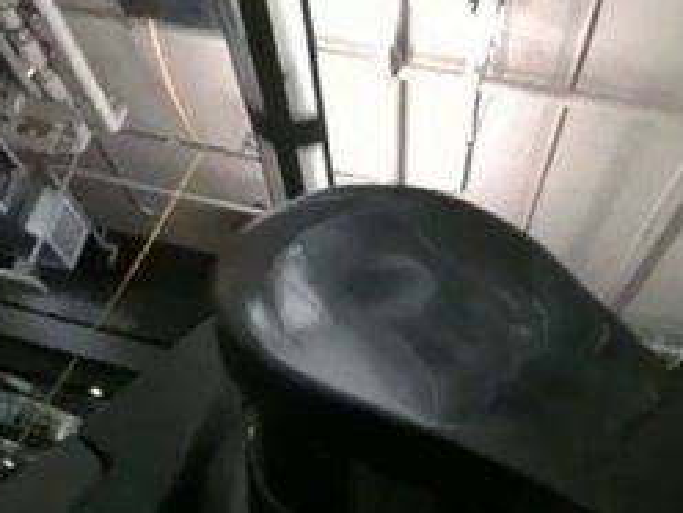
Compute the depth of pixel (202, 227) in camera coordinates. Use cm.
448cm.

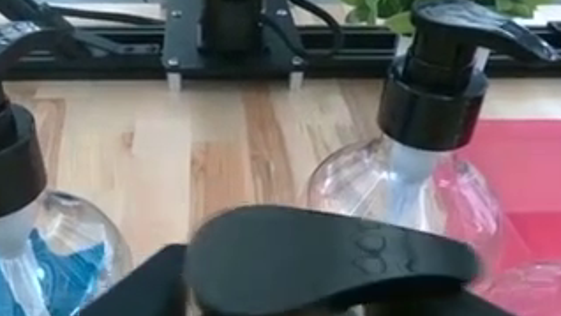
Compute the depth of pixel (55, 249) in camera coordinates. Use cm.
17cm.

